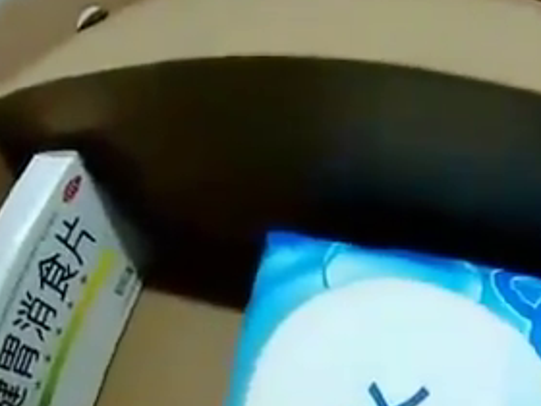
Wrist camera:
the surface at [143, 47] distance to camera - 0.11 m
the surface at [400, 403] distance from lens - 0.06 m
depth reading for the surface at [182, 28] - 0.11 m
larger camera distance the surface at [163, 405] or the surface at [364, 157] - the surface at [163, 405]
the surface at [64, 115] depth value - 0.12 m
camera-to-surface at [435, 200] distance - 0.09 m
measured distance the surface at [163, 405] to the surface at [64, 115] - 0.10 m
